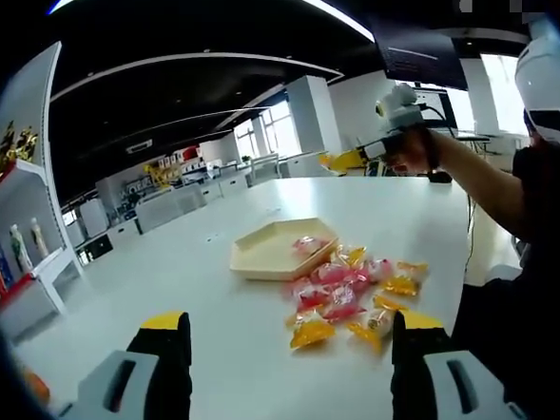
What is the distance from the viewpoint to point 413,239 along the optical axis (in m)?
0.304

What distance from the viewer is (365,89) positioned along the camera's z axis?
12.416ft

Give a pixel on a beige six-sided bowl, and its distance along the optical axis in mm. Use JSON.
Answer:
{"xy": [260, 257], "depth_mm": 389}

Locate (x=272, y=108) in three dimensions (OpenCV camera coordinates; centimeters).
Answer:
(-24.4, -283.9, 513.2)

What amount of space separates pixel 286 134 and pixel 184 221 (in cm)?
470.8

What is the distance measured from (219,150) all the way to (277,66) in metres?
3.433

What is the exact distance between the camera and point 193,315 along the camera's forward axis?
0.868ft

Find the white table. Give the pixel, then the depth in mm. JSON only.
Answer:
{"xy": [220, 365], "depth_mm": 171}

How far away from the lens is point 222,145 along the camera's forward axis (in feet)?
19.323

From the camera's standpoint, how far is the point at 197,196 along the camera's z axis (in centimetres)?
116.4

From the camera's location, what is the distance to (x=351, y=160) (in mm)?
291

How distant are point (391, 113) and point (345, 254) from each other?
236 mm

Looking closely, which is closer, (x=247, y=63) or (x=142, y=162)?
(x=247, y=63)

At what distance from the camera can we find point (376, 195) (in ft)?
1.897

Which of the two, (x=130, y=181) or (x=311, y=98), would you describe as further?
(x=130, y=181)

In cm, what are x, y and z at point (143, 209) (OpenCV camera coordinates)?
(-78.7, -0.8, 95.7)

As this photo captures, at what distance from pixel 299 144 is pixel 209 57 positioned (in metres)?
2.776

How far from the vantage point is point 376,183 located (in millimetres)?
706

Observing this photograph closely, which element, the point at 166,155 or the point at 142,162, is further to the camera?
the point at 166,155
